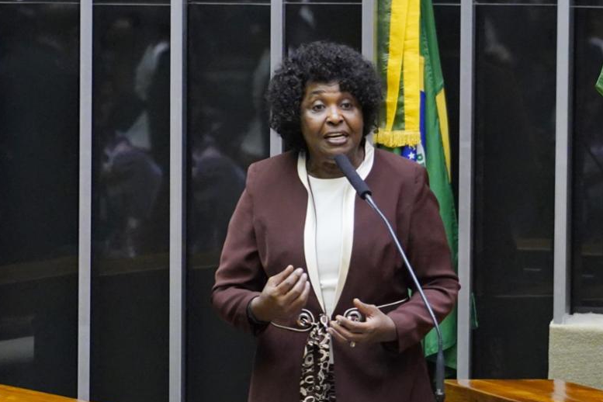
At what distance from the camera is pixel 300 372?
6.43 metres

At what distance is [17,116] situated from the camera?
11.2 metres

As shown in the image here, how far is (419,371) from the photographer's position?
661cm

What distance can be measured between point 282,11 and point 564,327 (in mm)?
1945

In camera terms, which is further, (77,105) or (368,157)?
(77,105)

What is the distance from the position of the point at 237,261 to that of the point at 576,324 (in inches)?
131

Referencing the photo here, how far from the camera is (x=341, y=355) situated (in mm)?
6391

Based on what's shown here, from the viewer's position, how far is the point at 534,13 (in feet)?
34.2

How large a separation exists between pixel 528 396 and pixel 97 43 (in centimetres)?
452

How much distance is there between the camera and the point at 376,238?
6435 mm

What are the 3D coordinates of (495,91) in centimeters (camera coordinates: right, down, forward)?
(77, -44, 1046)

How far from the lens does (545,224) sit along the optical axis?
10.4m

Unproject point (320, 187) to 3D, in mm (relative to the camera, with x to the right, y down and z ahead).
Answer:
(47, -34, 6649)

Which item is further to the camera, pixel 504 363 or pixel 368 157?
pixel 504 363

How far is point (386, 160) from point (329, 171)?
150mm

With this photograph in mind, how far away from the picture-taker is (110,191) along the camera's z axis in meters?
11.1

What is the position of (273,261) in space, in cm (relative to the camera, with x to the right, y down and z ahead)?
(-7, 15, 652)

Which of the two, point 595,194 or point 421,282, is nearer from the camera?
point 421,282

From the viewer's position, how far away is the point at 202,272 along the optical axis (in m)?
11.1

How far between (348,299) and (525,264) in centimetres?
412

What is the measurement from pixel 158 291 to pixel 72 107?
0.86 m
